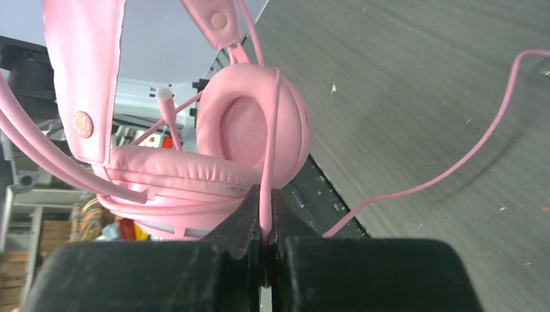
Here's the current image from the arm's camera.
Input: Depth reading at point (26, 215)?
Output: Point (26, 215) sits 328.6 cm from the camera.
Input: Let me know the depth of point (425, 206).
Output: The estimated depth of point (425, 206) from the camera is 31.8 cm.
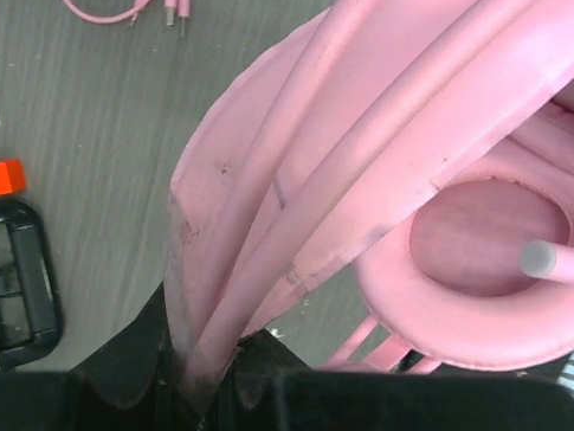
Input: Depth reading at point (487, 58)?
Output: Point (487, 58) sits 9.3 cm from the camera.
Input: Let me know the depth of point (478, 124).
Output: The estimated depth of point (478, 124) from the camera is 9.1 cm.
